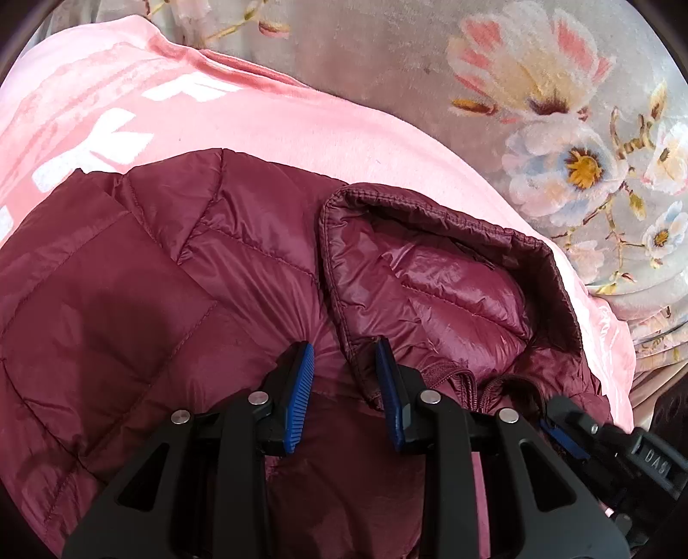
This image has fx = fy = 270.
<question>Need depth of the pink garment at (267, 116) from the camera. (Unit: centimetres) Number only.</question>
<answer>20.4</answer>
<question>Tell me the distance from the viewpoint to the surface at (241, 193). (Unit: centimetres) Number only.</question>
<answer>12.8</answer>
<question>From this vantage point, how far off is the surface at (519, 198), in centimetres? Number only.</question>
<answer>32.8</answer>
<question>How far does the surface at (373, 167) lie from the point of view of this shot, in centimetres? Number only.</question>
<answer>20.5</answer>
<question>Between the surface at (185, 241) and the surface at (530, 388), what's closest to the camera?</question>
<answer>surface at (185, 241)</answer>
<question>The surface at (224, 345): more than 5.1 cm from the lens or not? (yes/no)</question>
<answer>yes</answer>
